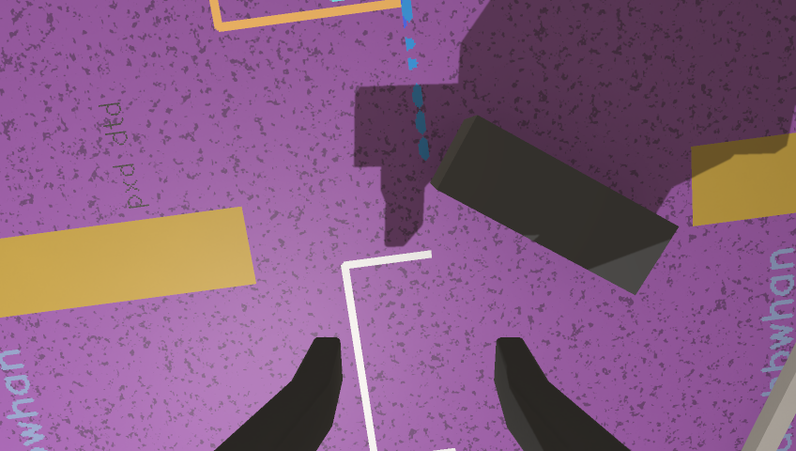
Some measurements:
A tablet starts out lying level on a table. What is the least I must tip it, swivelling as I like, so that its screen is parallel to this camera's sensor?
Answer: 10°
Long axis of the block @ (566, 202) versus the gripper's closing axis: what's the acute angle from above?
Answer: 28°
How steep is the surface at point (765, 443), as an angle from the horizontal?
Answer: 1°
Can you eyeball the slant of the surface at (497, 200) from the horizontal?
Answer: 0°
